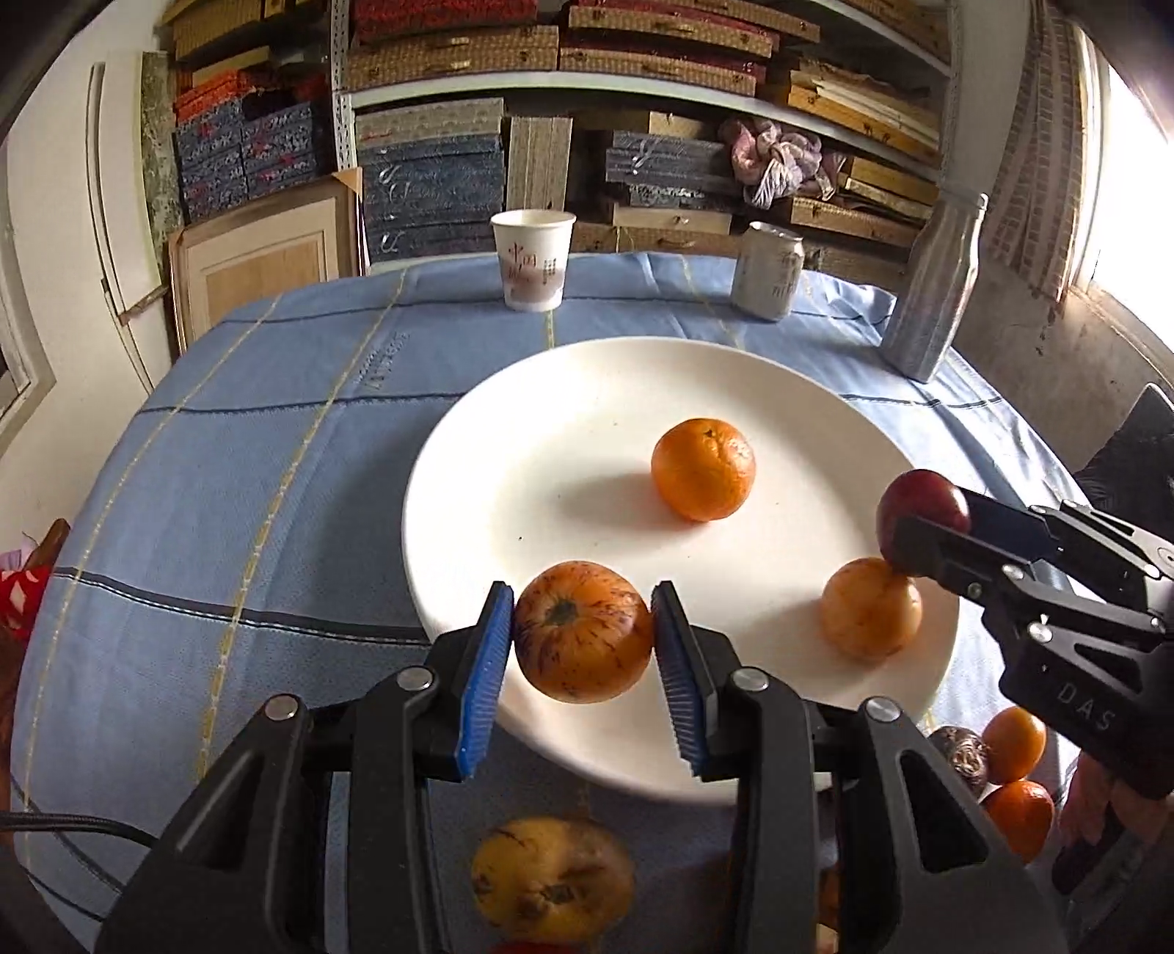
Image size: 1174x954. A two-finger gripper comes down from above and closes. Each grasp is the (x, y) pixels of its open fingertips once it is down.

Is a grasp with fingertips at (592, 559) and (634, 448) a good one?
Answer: No

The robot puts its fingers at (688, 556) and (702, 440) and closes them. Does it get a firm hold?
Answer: Yes

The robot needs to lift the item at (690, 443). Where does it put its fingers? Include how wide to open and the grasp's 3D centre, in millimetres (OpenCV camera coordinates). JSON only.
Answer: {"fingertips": [[655, 438], [744, 558]], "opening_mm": 80, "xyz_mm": [53, 4, 203]}

